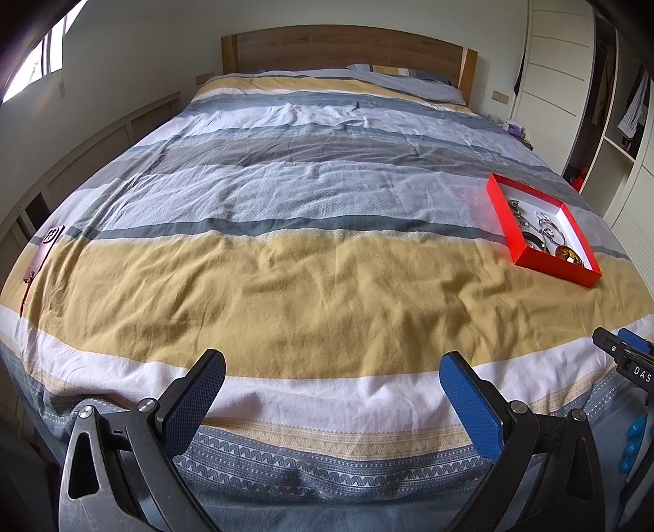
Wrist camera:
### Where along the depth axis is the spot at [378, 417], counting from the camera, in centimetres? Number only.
15

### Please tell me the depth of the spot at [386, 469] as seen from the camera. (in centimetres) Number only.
13

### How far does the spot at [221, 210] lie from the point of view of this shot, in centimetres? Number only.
32

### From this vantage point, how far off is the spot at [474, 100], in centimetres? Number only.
140

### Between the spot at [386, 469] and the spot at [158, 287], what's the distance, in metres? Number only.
0.27

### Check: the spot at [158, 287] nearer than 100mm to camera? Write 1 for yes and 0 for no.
0

